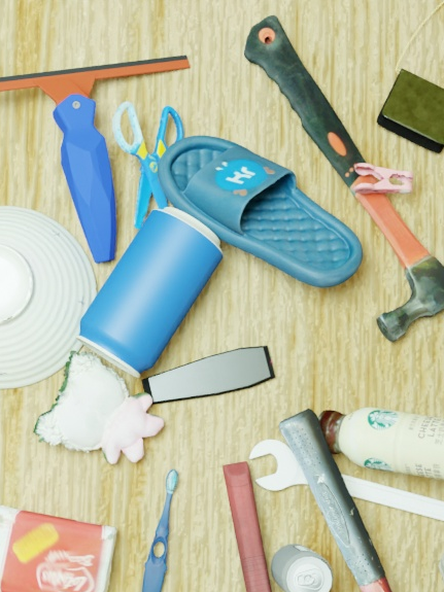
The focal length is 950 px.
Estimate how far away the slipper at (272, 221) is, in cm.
87.5
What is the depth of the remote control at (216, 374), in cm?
89.7
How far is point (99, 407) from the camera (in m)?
0.856
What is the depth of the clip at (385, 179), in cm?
88.9
